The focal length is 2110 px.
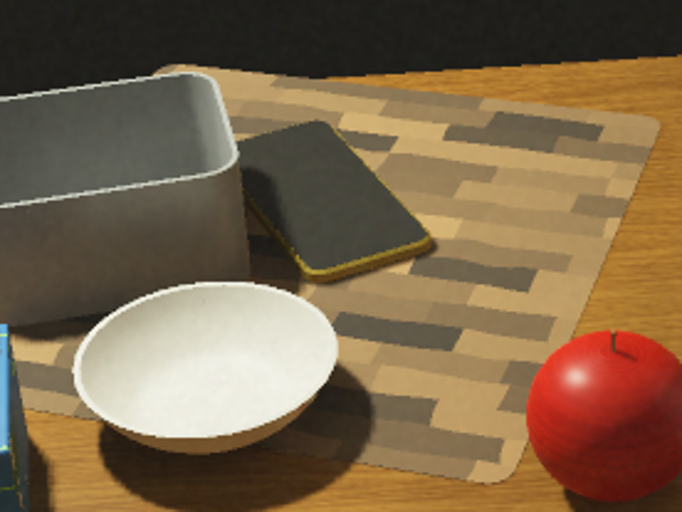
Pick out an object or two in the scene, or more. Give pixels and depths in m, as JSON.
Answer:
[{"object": "bowl", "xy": [206, 364], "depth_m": 1.035}, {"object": "phone", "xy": [324, 204], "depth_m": 1.144}]

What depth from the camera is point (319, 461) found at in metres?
0.97

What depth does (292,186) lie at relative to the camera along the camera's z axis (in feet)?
3.81

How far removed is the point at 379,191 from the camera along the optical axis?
115.1cm

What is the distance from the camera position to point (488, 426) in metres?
0.98

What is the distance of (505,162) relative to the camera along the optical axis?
1.18 meters

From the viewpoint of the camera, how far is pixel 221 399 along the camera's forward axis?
101.1 cm

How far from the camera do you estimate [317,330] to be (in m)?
1.01

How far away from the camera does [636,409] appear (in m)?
0.89
